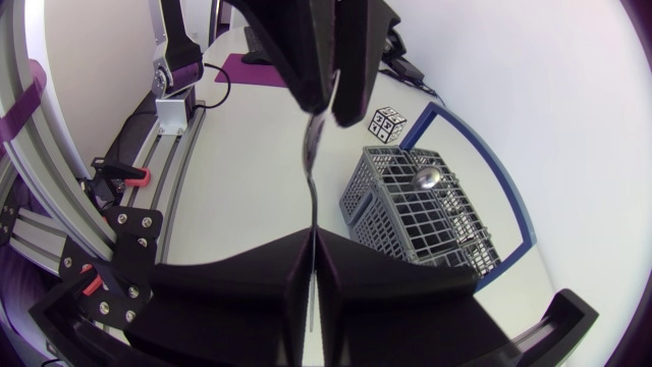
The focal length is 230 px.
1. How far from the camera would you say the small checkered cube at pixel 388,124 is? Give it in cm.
51.0cm
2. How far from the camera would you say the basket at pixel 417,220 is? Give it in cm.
24.3cm
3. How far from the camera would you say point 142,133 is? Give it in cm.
126.7cm
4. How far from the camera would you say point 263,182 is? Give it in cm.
37.3cm
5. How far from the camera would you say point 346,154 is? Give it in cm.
47.3cm
